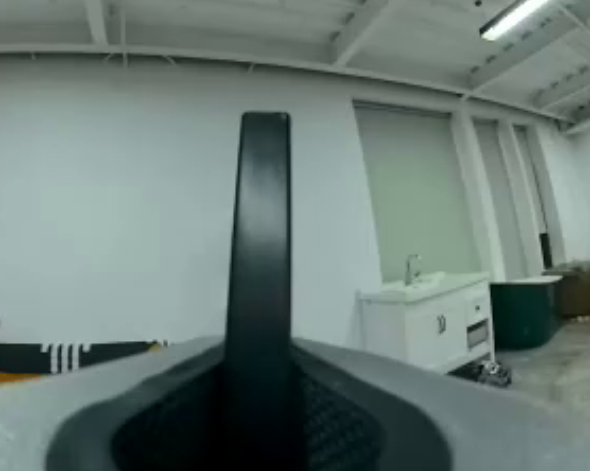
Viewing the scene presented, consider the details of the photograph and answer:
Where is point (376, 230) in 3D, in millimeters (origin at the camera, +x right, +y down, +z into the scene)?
(748, -39, 2954)

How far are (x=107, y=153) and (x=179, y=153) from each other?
0.526 m

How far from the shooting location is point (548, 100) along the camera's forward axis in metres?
3.819

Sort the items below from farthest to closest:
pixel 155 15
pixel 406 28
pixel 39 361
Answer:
pixel 406 28 > pixel 155 15 > pixel 39 361

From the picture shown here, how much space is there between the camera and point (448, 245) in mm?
3356

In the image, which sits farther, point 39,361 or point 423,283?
point 423,283

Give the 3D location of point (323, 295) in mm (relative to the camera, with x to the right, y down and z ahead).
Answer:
(222, 467, 2511)

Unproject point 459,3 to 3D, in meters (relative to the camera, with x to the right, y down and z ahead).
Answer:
(1.423, -1.825, 2.102)

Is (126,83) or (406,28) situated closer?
(126,83)

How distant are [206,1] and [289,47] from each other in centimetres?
82.0

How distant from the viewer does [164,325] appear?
80.55 inches

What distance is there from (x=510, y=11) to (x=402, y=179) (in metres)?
1.784

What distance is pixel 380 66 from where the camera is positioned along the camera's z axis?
280.0cm

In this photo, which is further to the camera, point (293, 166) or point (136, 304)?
point (293, 166)

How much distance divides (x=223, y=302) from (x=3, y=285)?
1.514m

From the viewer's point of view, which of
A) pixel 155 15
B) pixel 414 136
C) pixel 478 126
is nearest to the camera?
pixel 155 15

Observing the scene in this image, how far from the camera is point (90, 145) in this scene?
1931mm

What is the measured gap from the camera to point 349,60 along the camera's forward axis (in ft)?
8.219

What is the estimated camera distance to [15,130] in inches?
67.31

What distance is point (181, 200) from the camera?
2160 mm

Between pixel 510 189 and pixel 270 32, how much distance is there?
3731mm

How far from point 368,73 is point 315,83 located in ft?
1.723

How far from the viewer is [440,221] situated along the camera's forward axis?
3.342m
